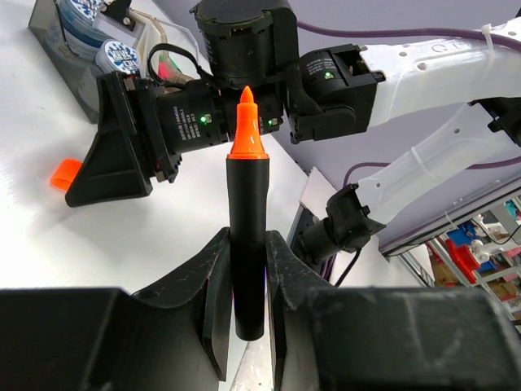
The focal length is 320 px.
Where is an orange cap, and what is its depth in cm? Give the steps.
Pixel: (63, 175)
Endpoints: (57, 187), (72, 159)
Span in the image = √((72 − 57)² + (187 − 159)²) = 32 px
True span ≈ 3.2 cm
Depth = focal length × true span ÷ span in the image = 320 × 3.2 ÷ 32 = 32.0 cm
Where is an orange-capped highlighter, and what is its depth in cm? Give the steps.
Pixel: (248, 160)
Endpoints: (229, 213), (265, 213)
Span in the image = 265 − 229 = 36 px
True span ≈ 1.4 cm
Depth = focal length × true span ÷ span in the image = 320 × 1.4 ÷ 36 = 12.4 cm
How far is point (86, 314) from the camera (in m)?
0.033
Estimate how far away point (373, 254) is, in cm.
80.0
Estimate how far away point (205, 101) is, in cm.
27.2
